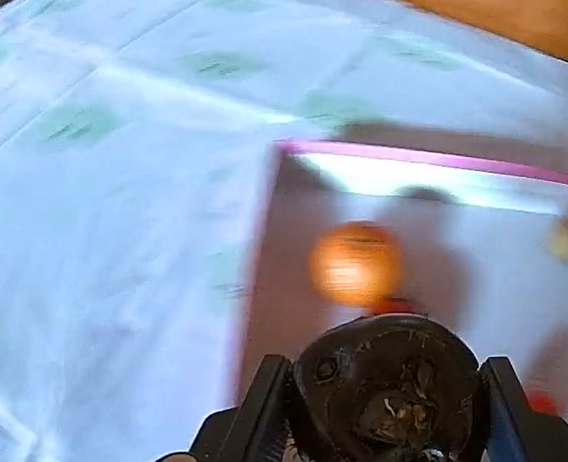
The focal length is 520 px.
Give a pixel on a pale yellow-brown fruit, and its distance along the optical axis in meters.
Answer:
(567,239), 0.250 meters

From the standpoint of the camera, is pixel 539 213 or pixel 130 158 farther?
pixel 130 158

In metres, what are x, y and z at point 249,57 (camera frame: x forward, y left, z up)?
(0.382, 0.029, 0.131)

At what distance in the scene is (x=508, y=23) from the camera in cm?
45.1

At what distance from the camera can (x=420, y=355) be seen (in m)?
0.101

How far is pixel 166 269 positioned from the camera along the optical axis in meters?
0.253

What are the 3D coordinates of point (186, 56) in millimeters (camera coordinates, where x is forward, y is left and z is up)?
(382, 79, 133)

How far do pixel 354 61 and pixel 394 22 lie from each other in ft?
0.295

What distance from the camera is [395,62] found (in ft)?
1.268

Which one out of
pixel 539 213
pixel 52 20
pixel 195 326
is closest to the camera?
pixel 195 326

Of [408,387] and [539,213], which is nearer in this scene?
[408,387]

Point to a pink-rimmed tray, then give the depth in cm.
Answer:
(437, 164), 27.2 cm

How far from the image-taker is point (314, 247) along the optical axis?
0.260m

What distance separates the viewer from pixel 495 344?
22.4 centimetres

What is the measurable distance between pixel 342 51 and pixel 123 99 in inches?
6.81

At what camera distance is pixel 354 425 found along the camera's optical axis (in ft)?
0.308

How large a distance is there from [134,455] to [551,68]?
44.4cm

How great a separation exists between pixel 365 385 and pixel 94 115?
298 millimetres

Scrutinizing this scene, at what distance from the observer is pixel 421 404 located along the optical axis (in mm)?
95
